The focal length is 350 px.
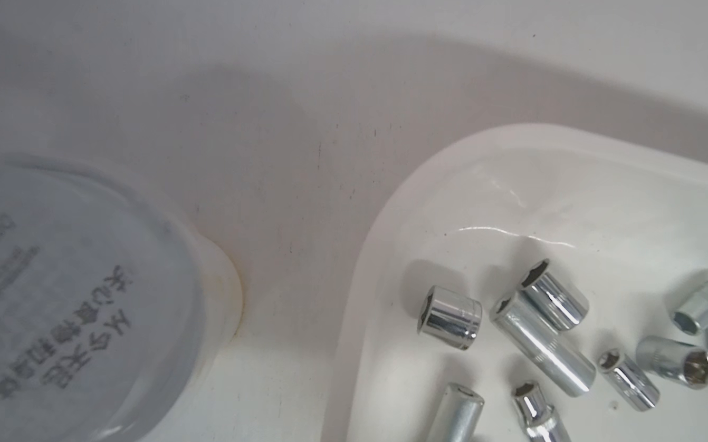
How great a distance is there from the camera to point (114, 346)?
9.6 cm

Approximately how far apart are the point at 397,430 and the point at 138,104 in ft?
0.54

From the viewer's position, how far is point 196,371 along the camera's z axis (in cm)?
10.1

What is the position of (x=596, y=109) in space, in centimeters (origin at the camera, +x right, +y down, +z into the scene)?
(11.9, -5.2, 16.1)

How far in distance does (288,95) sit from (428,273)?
9.4 cm

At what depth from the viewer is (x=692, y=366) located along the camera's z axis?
12.6 centimetres

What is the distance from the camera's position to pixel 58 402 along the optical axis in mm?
96

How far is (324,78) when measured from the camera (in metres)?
0.17

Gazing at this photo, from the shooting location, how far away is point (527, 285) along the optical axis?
5.66 inches

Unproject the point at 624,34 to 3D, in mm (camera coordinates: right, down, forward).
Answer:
(136, -89, 165)

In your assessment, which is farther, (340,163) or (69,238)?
(340,163)

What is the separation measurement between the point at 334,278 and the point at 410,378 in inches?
2.04

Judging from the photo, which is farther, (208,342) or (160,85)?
(160,85)

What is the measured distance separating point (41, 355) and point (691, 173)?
0.586 feet

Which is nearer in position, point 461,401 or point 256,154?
point 461,401

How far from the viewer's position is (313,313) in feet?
0.50

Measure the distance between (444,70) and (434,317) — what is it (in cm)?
10.5

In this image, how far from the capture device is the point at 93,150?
0.16 meters

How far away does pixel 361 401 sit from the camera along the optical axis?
145mm

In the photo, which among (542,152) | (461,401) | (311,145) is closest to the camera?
(542,152)

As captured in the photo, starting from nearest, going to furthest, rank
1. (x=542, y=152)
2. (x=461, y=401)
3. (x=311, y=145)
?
(x=542, y=152) < (x=461, y=401) < (x=311, y=145)

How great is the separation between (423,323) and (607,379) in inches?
3.60

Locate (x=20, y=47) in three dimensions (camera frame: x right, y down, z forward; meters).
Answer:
(-0.126, -0.062, 0.169)
